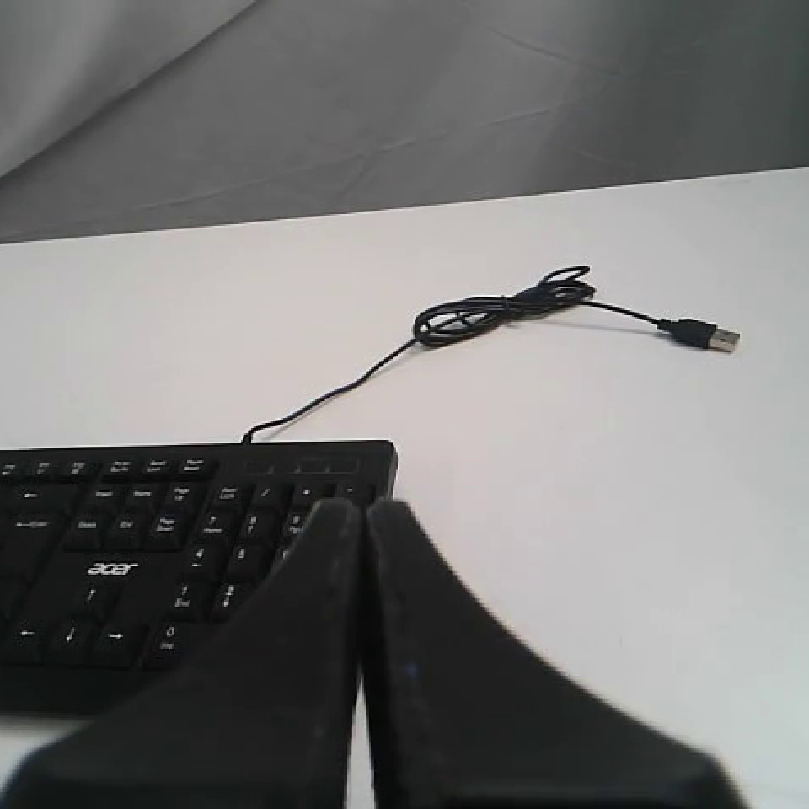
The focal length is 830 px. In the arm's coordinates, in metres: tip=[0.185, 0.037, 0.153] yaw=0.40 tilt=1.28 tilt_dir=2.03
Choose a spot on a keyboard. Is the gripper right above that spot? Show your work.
Keyboard: pixel (17, 580)
Where the gripper would land: below the image
Error right in the image ≈ -0.173 m
Error up in the image ≈ 0.158 m
Image right, in the arm's axes = (cos(yaw), sin(yaw)) = (cos(0.40), sin(0.40)) = (0.921, 0.389)
Image up, in the arm's axes = (-sin(yaw), cos(yaw)) = (-0.389, 0.921)
Move = error right · image right + error up · image up = -0.173 · (0.921, 0.389) + 0.158 · (-0.389, 0.921) = (-0.221, 0.078) m
Goal = tip + move = (0.185, 0.037) + (-0.221, 0.078) = (-0.036, 0.115) m
Distance to move = √((-0.221)² + 0.078²) = 0.234 m
Lined up (within 0.02 m)? 0.234 ≥ 0.02, so no
